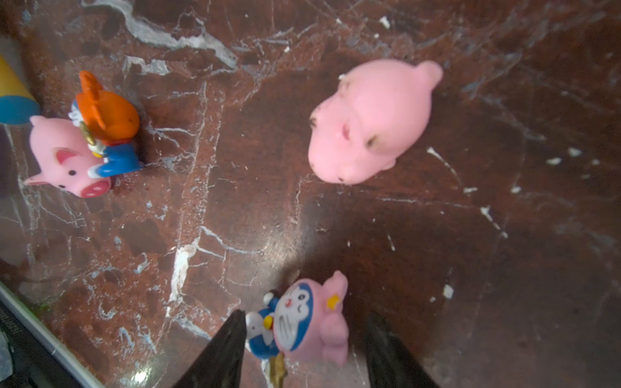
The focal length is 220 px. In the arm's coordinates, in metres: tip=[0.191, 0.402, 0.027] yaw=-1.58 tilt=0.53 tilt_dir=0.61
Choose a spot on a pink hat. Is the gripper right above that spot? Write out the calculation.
Pink hat: at (330, 328)
Spot straight below the gripper: (300, 320)
Error right in the picture ~ 0.015 m
Error up in the picture ~ 0.004 m
Picture right, in the arm's axes = (cos(yaw), sin(yaw)) = (cos(-1.58), sin(-1.58)) = (-0.009, -1.000)
Picture up, in the arm's axes = (-sin(yaw), cos(yaw)) = (1.000, -0.009)
Move = error right * picture right + error up * picture up = 0.015 * (-0.009, -1.000) + 0.004 * (1.000, -0.009) = (0.004, -0.015) m
Target = tip + move = (0.191, 0.402) + (0.004, -0.015) = (0.195, 0.387) m
Distance to move = sqrt(0.004**2 + (-0.015)**2) = 0.016 m
Lined up (within 0.02 m)? 0.016 < 0.02, so yes
